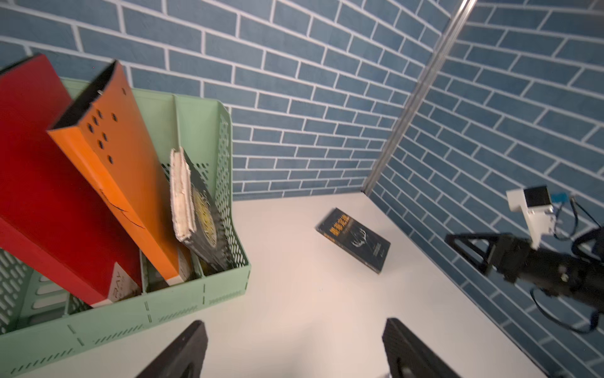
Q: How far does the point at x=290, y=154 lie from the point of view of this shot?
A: Along the camera's viewing axis, the point at x=290, y=154 is 0.649 meters out.
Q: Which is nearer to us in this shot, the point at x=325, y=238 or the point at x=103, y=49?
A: Looking at the point at x=325, y=238 and the point at x=103, y=49, the camera sits closer to the point at x=103, y=49.
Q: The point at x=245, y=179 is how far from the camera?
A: Seen from the camera, the point at x=245, y=179 lies at a depth of 0.633 meters.
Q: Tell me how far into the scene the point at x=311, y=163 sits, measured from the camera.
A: The point at x=311, y=163 sits 0.715 meters from the camera.
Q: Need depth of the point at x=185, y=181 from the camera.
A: The point at x=185, y=181 is at a depth of 0.296 meters.
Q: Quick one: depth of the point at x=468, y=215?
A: The camera sees the point at x=468, y=215 at a depth of 0.660 meters.
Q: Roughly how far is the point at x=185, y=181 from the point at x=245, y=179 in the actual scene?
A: The point at x=245, y=179 lies at a distance from the point at x=185, y=181 of about 0.339 meters.
